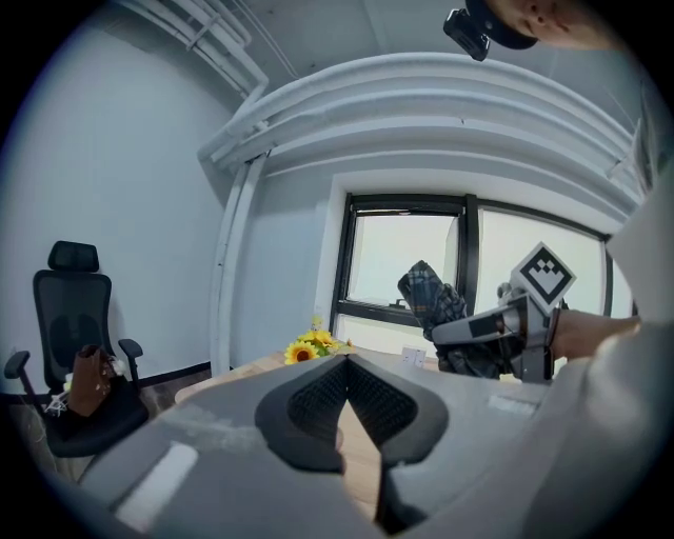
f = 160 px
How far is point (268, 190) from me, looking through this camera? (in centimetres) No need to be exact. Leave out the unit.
126

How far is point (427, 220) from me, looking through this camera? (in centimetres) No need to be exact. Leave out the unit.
103

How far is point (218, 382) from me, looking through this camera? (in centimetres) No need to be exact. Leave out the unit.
35

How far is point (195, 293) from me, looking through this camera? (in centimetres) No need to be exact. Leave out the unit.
113

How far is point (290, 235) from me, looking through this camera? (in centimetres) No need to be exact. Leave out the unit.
109

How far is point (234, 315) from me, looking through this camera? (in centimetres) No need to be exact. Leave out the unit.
124

